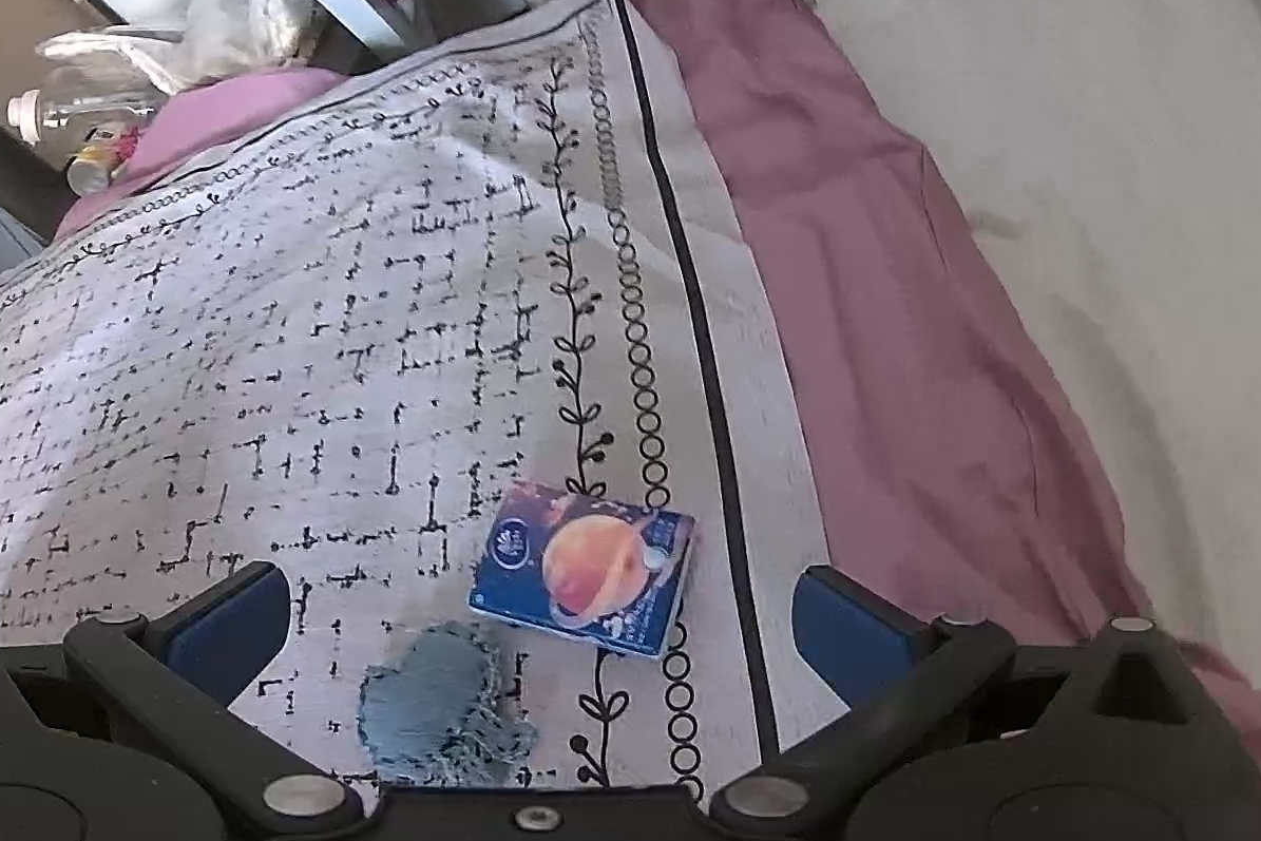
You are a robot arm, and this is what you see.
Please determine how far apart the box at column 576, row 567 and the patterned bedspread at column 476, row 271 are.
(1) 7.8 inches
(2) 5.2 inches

1

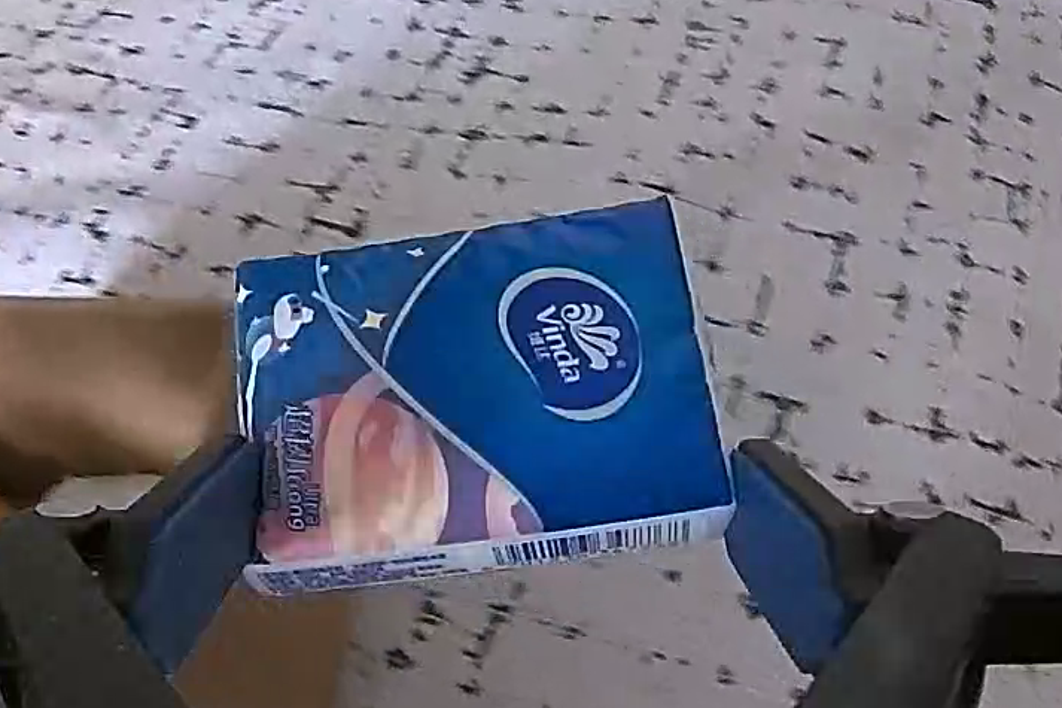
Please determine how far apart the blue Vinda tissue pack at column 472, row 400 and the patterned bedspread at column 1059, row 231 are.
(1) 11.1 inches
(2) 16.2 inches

1

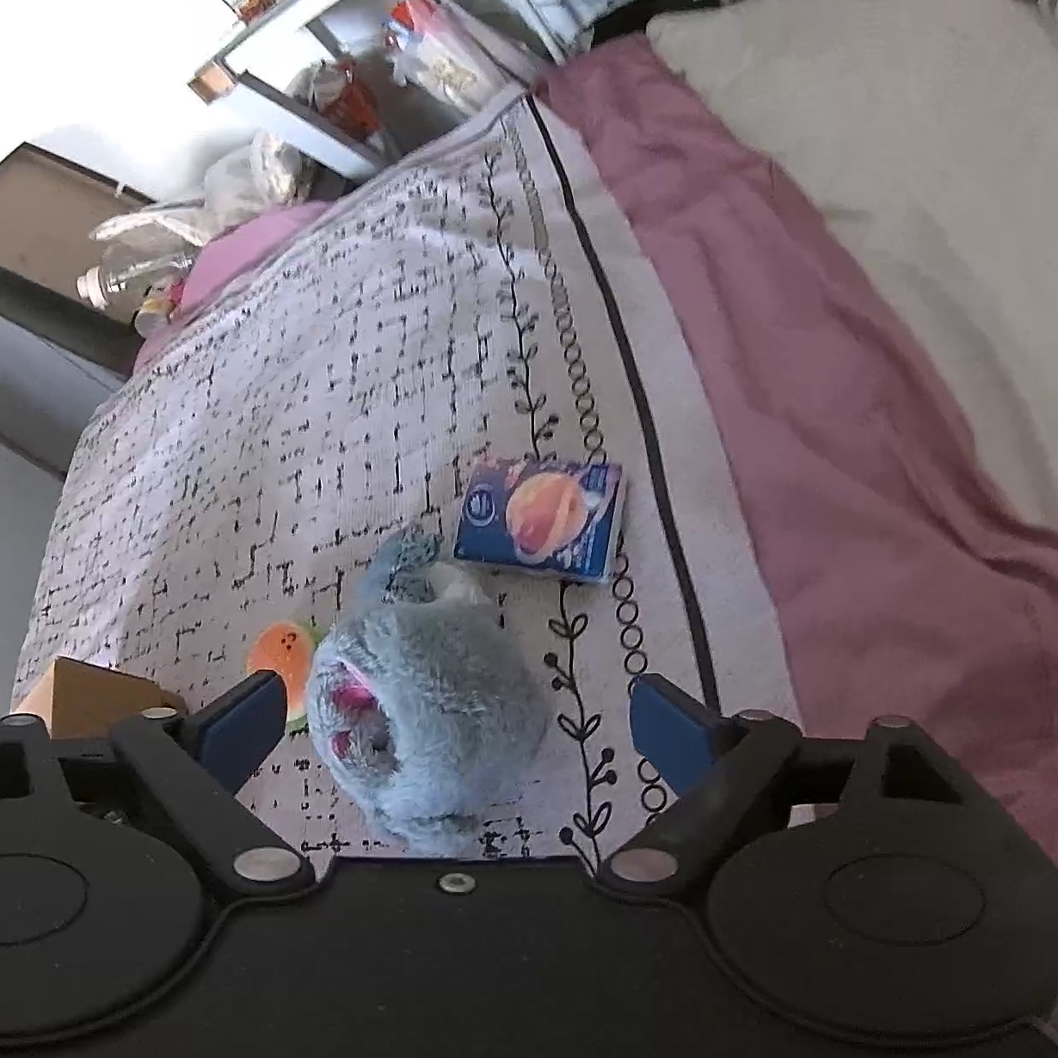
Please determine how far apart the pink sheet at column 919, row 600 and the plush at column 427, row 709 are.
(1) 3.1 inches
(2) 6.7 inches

2

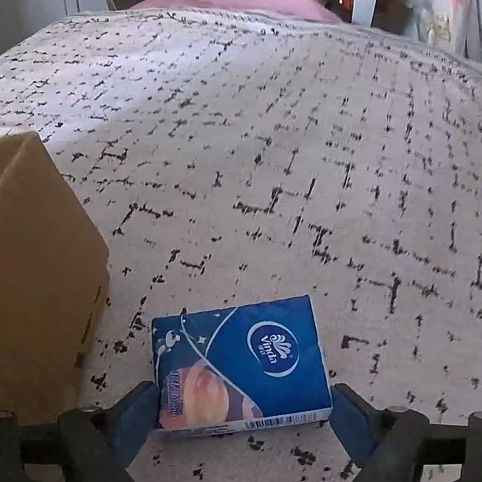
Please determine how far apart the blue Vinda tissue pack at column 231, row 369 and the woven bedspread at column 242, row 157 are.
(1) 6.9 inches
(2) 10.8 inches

1

